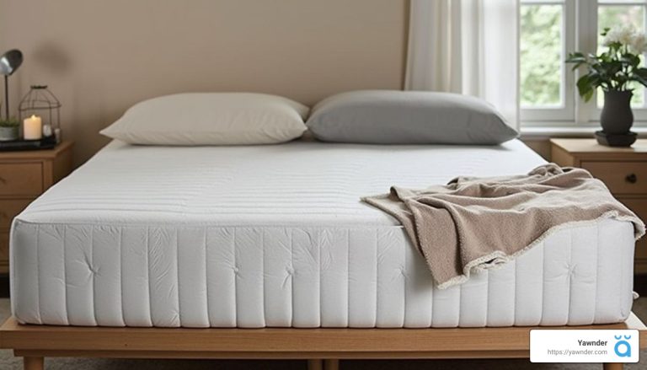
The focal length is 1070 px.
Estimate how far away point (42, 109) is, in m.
4.578
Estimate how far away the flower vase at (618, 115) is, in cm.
426.2
